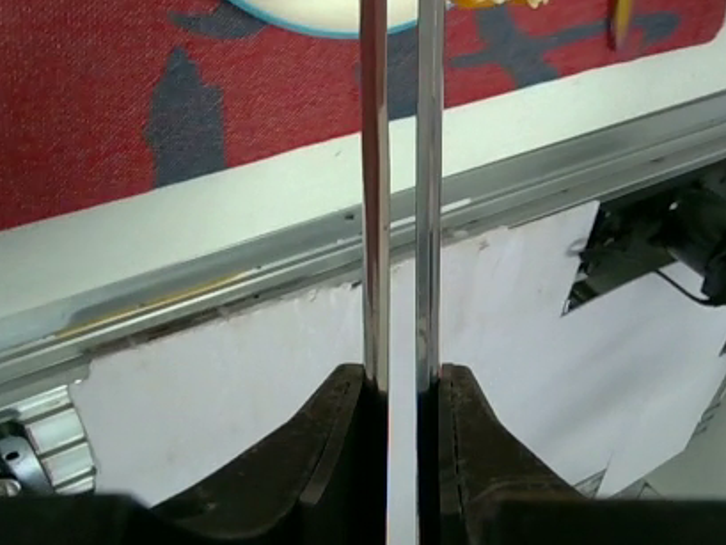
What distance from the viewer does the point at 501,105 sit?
1.350 feet

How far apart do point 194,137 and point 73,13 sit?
0.230ft

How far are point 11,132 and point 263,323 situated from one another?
176mm

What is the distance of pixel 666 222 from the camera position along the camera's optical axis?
57.0cm

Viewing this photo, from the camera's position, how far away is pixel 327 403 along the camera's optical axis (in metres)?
0.118

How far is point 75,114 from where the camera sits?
28.8 centimetres

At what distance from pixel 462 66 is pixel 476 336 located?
24.1 centimetres

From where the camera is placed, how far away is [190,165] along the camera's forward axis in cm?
32.7

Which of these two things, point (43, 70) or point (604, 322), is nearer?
point (43, 70)

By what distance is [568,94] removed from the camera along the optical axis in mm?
438

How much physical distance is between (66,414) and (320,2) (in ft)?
0.810

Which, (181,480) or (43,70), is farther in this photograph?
(181,480)

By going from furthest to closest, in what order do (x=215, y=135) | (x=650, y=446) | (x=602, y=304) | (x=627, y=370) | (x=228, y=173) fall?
1. (x=650, y=446)
2. (x=627, y=370)
3. (x=602, y=304)
4. (x=228, y=173)
5. (x=215, y=135)

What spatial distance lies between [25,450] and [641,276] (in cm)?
50.6

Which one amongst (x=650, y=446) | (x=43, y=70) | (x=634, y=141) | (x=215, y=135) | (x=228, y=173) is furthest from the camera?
(x=650, y=446)

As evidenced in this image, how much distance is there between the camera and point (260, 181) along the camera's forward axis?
35.8 cm

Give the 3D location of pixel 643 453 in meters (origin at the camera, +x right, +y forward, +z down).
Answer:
(0.406, 0.966, 0.262)

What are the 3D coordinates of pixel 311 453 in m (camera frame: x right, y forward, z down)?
(-0.007, 0.095, 0.025)

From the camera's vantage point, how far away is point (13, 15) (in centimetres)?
25.7

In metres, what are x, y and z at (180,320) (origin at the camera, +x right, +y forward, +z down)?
(-0.097, 0.384, 0.026)

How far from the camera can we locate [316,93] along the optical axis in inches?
13.23

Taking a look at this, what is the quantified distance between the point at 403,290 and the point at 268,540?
38.4 cm
